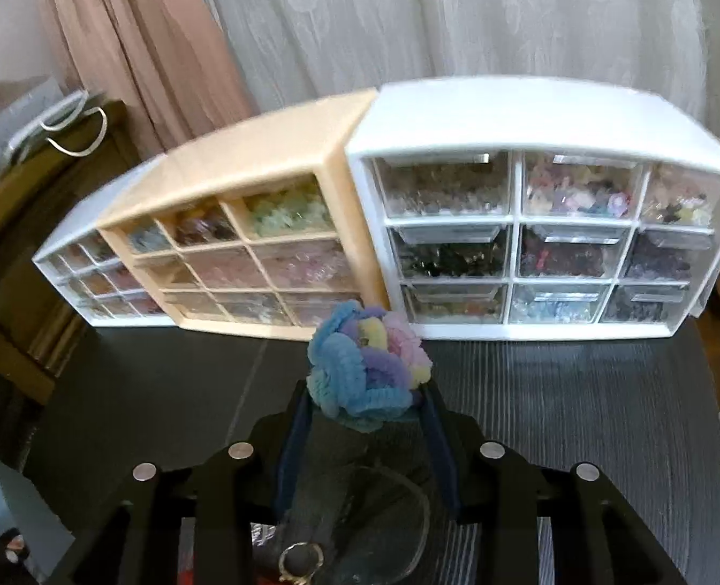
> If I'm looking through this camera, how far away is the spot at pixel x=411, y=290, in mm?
163 millimetres
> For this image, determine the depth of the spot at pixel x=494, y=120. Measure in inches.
4 inches
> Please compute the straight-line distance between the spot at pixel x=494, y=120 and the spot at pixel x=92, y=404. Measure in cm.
36 centimetres
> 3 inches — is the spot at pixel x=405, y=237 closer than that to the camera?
nope
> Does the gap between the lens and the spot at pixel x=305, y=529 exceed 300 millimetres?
nope
